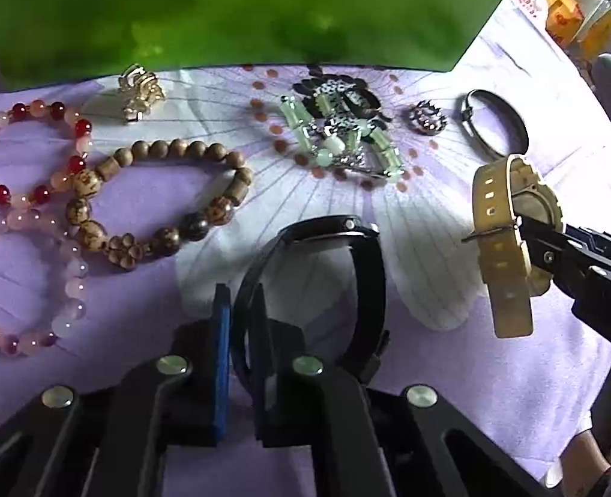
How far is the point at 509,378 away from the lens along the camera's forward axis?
0.527 feet

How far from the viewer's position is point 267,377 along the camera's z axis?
0.254 ft

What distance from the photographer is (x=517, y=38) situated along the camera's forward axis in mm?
306

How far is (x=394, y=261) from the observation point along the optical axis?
0.161m

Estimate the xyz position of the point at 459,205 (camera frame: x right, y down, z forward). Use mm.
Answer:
(83, -20, 185)

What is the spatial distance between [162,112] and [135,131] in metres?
0.016

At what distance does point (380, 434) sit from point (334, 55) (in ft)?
0.591

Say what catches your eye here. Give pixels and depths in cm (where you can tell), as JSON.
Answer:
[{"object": "black watch", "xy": [333, 282], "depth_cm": 14.8}, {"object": "red-and-white bead bracelet", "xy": [27, 155]}, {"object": "gold clip", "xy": [141, 92], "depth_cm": 13.4}, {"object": "wooden bead bracelet", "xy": [159, 198]}, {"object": "open green box", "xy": [231, 5], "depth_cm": 13.0}, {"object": "pink bead bracelet", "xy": [24, 282]}]

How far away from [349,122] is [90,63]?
0.132 m

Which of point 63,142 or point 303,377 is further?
point 63,142

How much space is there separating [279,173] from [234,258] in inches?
1.70

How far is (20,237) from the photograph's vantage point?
0.111m

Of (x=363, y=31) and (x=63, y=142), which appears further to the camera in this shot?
(x=363, y=31)

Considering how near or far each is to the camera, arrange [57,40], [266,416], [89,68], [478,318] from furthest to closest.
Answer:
[478,318]
[89,68]
[57,40]
[266,416]

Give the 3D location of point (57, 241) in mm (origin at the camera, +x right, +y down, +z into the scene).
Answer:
(-93, 0, 116)

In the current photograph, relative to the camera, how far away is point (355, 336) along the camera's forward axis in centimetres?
13.5

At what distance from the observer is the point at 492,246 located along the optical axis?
0.404ft

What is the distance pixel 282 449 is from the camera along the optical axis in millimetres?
120
